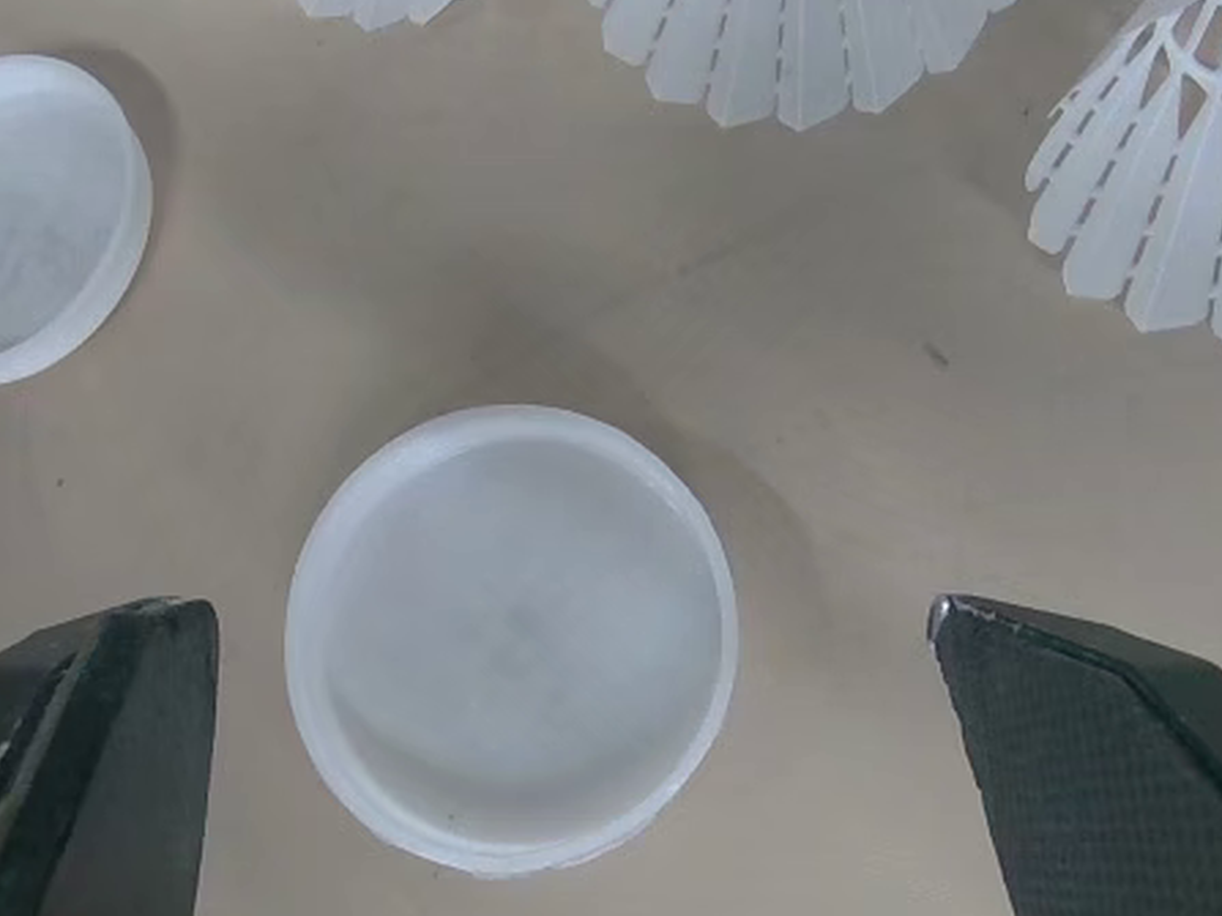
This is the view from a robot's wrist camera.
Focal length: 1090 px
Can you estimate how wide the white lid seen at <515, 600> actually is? 61 mm
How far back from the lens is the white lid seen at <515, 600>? 146 mm
